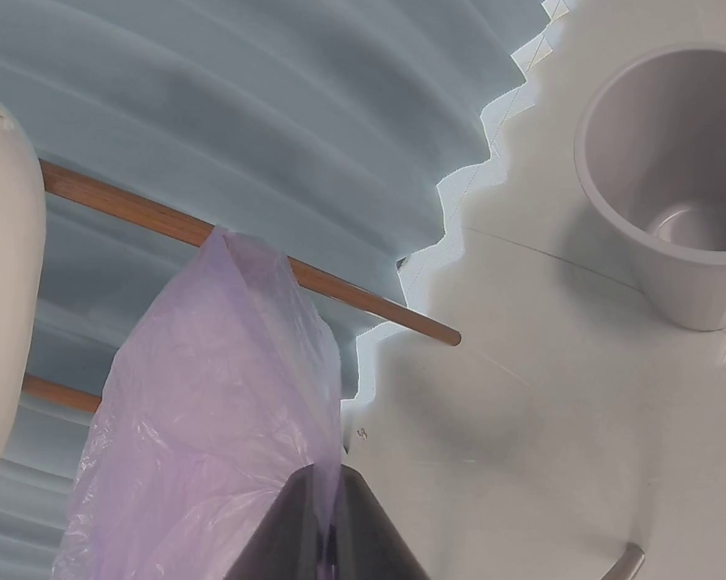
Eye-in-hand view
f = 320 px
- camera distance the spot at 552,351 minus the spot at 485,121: -22.6 cm
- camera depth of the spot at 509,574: 30.6 cm
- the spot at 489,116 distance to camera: 63.2 cm
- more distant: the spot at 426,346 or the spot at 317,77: the spot at 426,346
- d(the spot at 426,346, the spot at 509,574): 38.4 cm
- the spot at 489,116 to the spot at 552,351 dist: 50.4 cm
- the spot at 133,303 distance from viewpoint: 38.7 cm
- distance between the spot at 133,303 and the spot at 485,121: 75.2 cm
